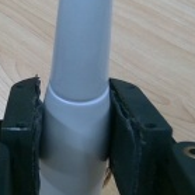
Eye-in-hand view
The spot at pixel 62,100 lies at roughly 85 millimeters from the camera.
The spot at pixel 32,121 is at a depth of 78 millimeters.
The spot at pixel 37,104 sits 88 millimeters from the camera.
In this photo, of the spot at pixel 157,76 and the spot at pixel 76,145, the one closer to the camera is the spot at pixel 76,145.
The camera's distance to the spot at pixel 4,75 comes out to 268 millimeters.
